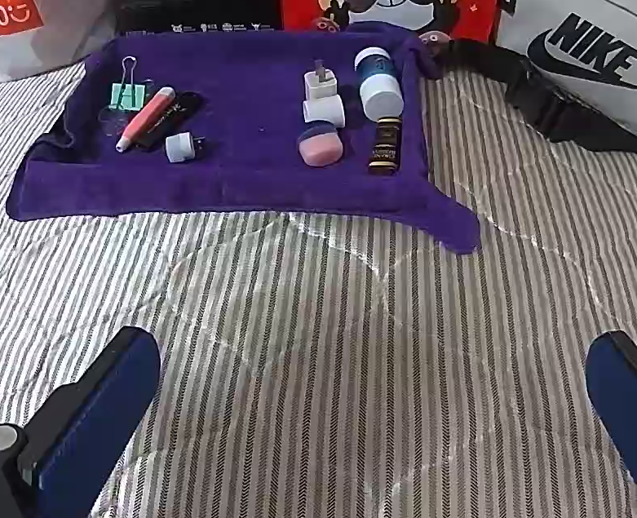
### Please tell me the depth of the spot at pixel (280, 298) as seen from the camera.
33.9 centimeters from the camera.

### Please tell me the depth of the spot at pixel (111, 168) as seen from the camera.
36.9 centimeters from the camera.

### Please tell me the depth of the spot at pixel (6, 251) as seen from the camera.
37.5 centimeters from the camera.

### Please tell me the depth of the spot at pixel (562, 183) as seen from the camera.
38.1 centimeters from the camera.

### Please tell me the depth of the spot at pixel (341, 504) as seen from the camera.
25.8 centimeters from the camera.

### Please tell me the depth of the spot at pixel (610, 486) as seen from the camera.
24.1 centimeters from the camera.

